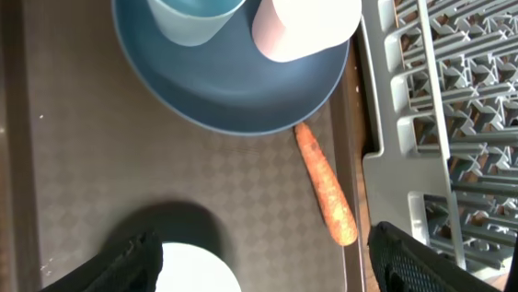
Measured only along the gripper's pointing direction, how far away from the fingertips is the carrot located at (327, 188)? The carrot located at (327, 188) is 16.9 centimetres ahead.
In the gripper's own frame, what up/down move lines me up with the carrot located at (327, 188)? The gripper's vertical error to the carrot located at (327, 188), expressed in its own frame, is 10.5 centimetres down.
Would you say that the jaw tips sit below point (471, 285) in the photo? No.
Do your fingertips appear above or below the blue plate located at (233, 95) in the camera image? In the camera image, the fingertips are below the blue plate located at (233, 95).
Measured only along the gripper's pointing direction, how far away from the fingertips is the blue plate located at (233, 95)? The blue plate located at (233, 95) is 20.2 centimetres ahead.
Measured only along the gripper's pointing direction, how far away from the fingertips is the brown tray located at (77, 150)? The brown tray located at (77, 150) is 14.1 centimetres ahead.
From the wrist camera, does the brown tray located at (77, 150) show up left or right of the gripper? Left, as far as I can tell.
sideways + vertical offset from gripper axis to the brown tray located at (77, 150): To line the gripper up with the brown tray located at (77, 150) in its own frame, it should move 15.2 centimetres to the left and 4.8 centimetres down.
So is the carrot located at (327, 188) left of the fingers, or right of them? I'd say right.
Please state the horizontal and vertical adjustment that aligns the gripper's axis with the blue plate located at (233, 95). Aligning the claw with the blue plate located at (233, 95) in the gripper's own frame takes 2.9 centimetres to the left and 2.1 centimetres down.
